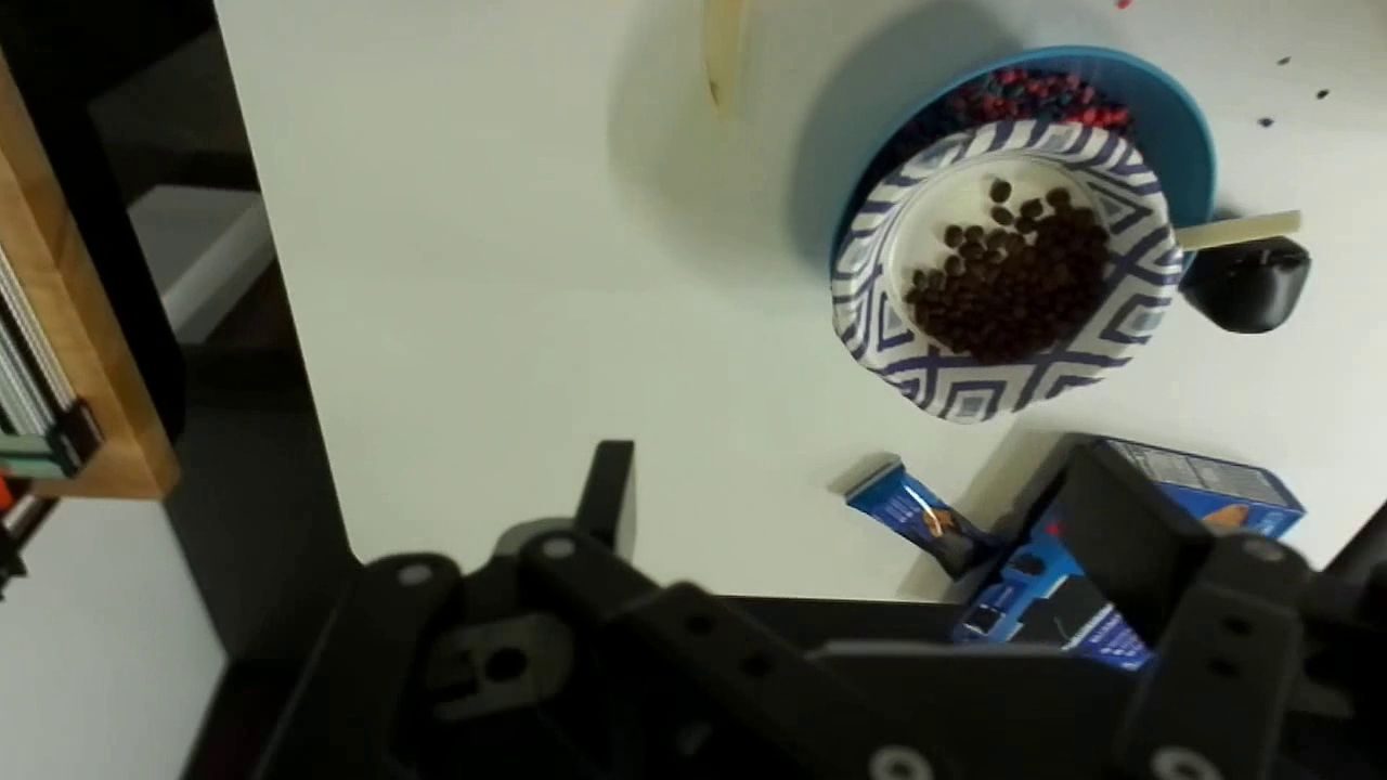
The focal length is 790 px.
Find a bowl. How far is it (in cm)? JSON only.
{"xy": [1042, 155], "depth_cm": 38.3}
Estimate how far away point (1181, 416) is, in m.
0.547
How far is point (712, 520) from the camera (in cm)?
58.9
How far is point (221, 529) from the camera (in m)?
0.977
